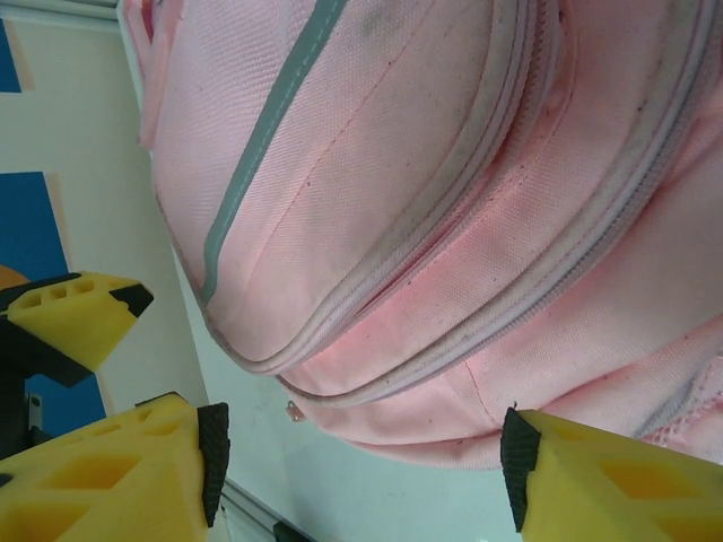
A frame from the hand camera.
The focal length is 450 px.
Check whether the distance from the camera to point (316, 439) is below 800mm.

yep

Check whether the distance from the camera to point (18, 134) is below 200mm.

nope

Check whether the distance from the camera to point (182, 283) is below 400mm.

nope

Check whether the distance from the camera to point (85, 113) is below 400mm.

nope

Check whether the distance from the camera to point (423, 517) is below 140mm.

nope

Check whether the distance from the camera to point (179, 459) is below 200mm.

yep

